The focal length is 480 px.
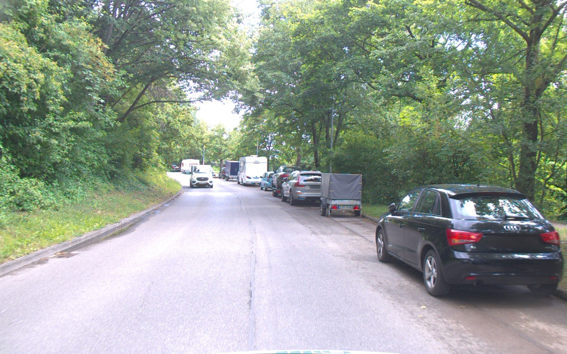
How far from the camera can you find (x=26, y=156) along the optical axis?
11.8 metres

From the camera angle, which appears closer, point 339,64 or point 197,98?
point 339,64

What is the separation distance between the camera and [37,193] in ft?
34.6

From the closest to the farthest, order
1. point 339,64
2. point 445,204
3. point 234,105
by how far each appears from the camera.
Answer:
1. point 445,204
2. point 339,64
3. point 234,105

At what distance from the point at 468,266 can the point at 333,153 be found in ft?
60.6

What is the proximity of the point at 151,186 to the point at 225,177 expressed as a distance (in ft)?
121

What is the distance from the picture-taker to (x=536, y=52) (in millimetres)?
11378

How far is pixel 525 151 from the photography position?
33.8ft

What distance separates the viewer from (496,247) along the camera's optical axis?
5.38 metres

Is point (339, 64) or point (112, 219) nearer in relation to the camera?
point (112, 219)

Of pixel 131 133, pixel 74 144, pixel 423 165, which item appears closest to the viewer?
pixel 74 144

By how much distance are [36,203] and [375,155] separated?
1572 cm

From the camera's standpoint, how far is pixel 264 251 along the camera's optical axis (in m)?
9.67

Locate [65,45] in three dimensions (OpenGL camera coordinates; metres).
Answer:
(-5.13, 2.83, -10.98)

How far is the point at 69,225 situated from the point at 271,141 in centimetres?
4689

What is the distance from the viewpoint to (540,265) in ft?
18.9

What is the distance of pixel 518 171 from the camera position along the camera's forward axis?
33.9ft

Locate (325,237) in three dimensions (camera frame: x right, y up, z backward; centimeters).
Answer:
(94, -151, -1195)

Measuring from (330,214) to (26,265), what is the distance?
1116cm

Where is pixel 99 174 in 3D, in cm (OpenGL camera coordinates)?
(-782, -1, -1980)

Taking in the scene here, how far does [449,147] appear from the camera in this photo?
1373 centimetres

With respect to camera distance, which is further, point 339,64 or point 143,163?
point 143,163

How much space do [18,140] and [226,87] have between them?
41.4ft
